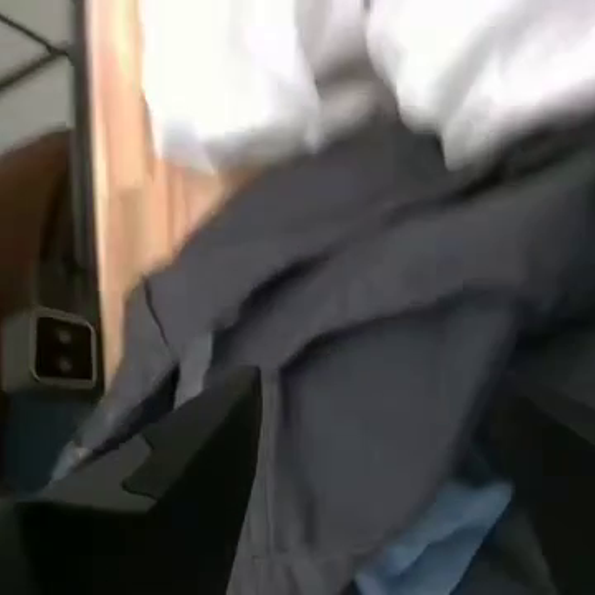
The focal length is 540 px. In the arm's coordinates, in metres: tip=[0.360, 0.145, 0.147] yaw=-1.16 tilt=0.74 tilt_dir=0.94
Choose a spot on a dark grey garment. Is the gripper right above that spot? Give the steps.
Dark grey garment: at (430, 314)
Where the gripper would land: (445, 407)
Gap right in the picture ≈ -0.005 m
Gap up in the picture ≈ 0.029 m
Picture right, in the arm's axes = (cos(yaw), sin(yaw)) = (cos(-1.16), sin(-1.16)) = (0.399, -0.917)
Picture up, in the arm's axes = (-sin(yaw), cos(yaw)) = (0.917, 0.399)
Move = gap right · picture right + gap up · picture up = -0.005 · (0.399, -0.917) + 0.029 · (0.917, 0.399) = (0.025, 0.016) m
New position = tip + move = (0.360, 0.145) + (0.025, 0.016) = (0.385, 0.161) m
Distance to move = √(0.025² + 0.016²) = 0.030 m
Lined up (within 0.02 m)? 0.030 ≥ 0.02, so no
